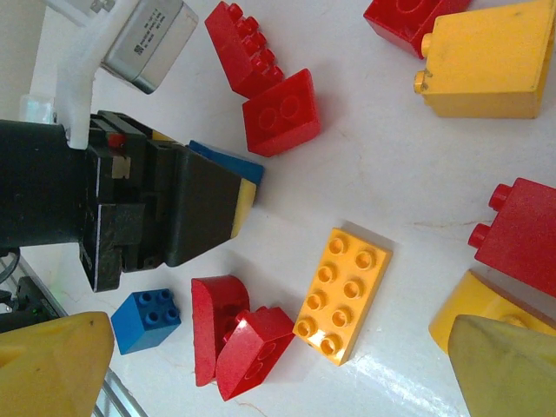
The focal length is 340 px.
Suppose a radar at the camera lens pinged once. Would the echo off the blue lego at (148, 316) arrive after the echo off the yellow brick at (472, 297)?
Yes.
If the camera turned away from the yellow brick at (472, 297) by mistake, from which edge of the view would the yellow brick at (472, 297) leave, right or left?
Right.
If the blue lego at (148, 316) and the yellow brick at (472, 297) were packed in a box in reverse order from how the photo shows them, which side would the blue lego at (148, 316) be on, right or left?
Right.
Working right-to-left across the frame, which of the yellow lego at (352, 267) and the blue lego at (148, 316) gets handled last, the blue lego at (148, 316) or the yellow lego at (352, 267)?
The blue lego.
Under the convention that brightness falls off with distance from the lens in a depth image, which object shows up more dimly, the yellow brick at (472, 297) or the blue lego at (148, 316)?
The blue lego.
